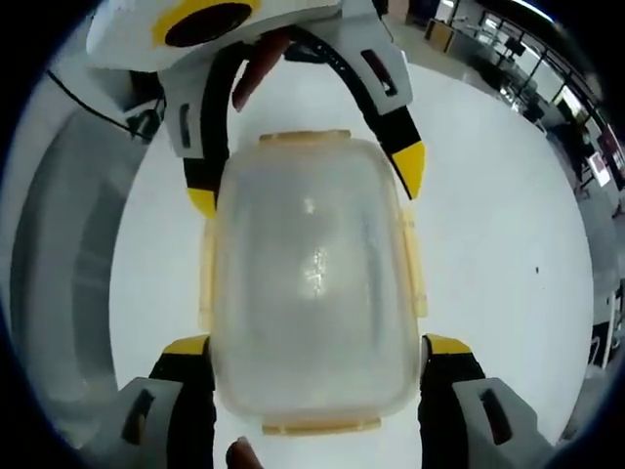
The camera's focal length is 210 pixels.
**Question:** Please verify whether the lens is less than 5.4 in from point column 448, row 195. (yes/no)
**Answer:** No.

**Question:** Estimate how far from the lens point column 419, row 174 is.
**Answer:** 4.1 in.

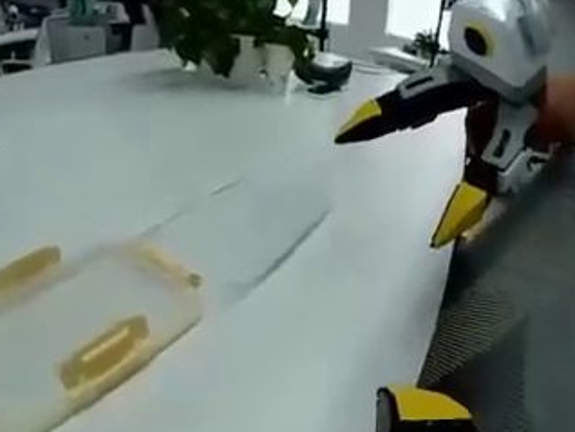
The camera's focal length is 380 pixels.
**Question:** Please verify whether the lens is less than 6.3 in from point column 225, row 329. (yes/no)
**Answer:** No.

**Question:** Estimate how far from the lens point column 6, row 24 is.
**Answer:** 113.4 in.

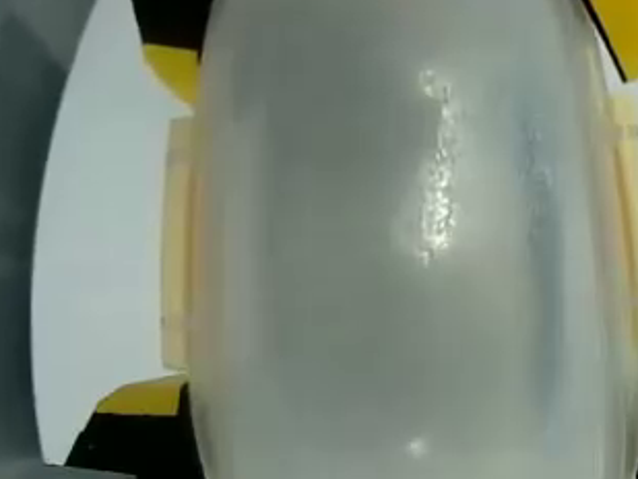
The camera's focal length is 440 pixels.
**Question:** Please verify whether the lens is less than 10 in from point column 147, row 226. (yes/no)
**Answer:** Yes.

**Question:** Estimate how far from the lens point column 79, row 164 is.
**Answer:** 7.9 in.

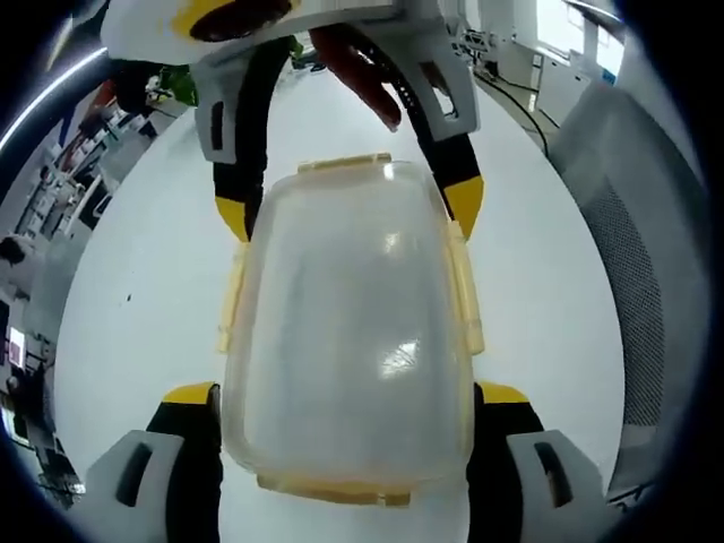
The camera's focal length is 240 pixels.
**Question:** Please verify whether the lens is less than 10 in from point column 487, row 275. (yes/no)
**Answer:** Yes.

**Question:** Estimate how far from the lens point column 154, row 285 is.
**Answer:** 9.1 in.

